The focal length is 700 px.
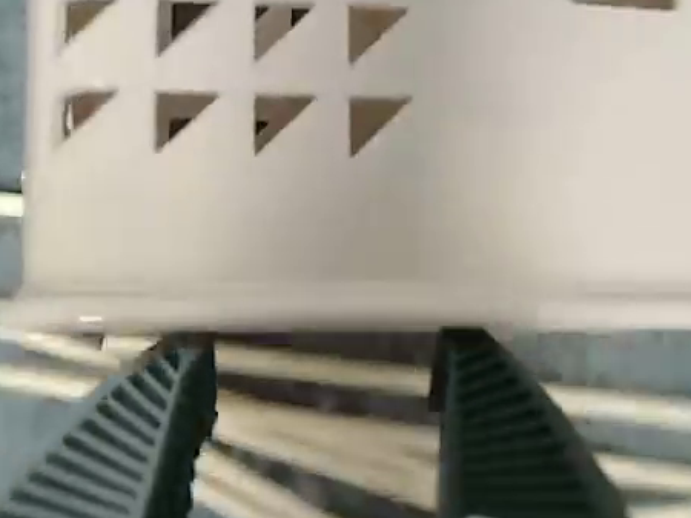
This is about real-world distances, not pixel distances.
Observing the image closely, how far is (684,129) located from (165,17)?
0.090 m

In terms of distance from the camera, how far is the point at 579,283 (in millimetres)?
120

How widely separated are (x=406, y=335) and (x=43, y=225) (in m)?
0.093

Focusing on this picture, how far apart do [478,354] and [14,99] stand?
124 millimetres

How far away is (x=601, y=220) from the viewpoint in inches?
4.80

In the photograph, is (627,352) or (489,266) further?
(627,352)

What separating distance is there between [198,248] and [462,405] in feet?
0.155

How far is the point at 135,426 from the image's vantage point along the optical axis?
0.097 metres

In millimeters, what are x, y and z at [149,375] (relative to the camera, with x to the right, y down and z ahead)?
(-31, 18, 108)

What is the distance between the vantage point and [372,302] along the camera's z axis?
11.3 cm

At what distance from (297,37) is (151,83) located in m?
0.026

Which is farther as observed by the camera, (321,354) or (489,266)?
(321,354)

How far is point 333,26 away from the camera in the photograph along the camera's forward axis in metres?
0.117

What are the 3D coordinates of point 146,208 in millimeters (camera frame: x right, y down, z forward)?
(-32, -8, 111)

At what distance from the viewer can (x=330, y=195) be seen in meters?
0.115

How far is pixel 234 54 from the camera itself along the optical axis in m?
0.115

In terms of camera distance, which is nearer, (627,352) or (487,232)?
(487,232)

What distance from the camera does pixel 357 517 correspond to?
6.54 inches

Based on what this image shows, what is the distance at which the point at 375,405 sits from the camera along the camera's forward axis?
0.169m

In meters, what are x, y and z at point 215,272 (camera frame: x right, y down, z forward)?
(-0.021, 0.002, 0.111)

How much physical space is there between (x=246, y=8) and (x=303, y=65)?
0.044 feet
